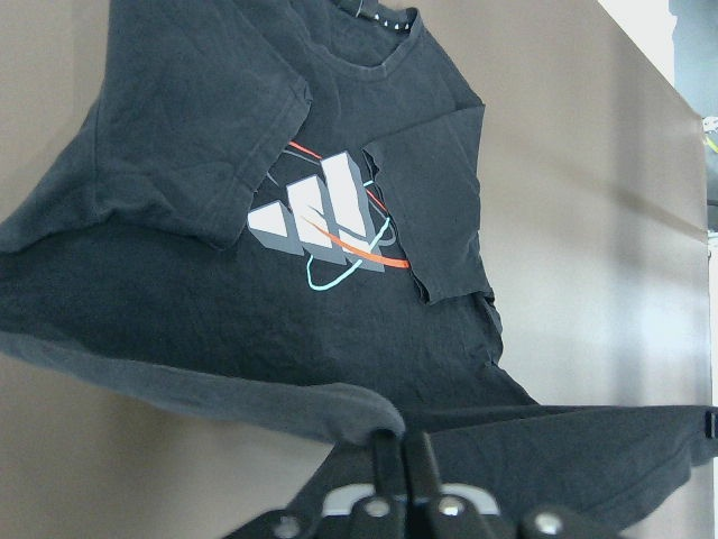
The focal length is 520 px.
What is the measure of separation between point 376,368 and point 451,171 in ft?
0.903

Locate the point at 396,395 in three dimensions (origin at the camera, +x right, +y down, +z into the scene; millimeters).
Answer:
(37, 124, 525)

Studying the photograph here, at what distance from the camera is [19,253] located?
33.5 cm

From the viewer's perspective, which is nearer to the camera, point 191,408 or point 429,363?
point 191,408

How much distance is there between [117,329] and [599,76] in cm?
99.8

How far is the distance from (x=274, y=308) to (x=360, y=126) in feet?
0.753

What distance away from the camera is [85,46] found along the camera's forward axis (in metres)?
0.376

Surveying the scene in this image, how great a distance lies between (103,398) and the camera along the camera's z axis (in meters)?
0.366

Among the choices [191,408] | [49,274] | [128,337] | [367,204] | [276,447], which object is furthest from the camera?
[367,204]

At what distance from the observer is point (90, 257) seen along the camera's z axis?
36.0 cm

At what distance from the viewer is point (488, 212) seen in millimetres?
706

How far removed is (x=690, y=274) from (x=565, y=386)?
2.242 feet

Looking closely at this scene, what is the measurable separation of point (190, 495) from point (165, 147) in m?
0.270

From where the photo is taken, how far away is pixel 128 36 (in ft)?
1.290

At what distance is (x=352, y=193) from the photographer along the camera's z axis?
1.766ft

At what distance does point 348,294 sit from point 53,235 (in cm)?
25.5

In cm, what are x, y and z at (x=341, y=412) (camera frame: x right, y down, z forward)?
(-0.5, 4.3, 15.8)

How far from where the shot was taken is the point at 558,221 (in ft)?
2.750

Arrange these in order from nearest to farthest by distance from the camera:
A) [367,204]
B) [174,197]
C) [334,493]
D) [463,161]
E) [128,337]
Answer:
[334,493] → [128,337] → [174,197] → [367,204] → [463,161]

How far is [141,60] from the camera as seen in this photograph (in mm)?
400

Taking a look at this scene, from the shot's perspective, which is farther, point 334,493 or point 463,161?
point 463,161

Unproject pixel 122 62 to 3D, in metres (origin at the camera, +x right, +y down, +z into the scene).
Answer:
(-0.177, -0.157, 0.390)

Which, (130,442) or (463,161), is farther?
(463,161)
